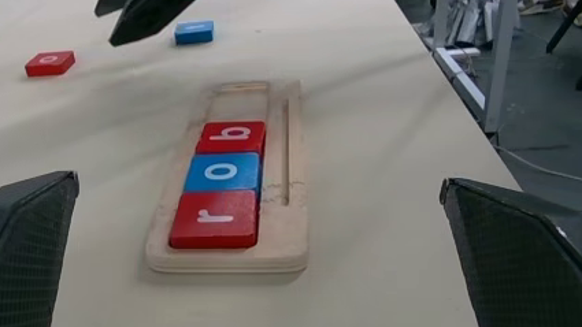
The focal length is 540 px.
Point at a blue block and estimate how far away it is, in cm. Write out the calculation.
Position in the image: (192, 33)
Endpoints: (174, 33), (214, 33)
Size in the image = 214 - 174 = 40 px
Real size ≈ 2.9 cm
Depth = focal length · real size / size in the image = 540 · 2.9 / 40 = 39.1 cm
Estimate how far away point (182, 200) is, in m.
0.207
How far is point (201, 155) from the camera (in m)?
0.237
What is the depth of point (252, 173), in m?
0.220
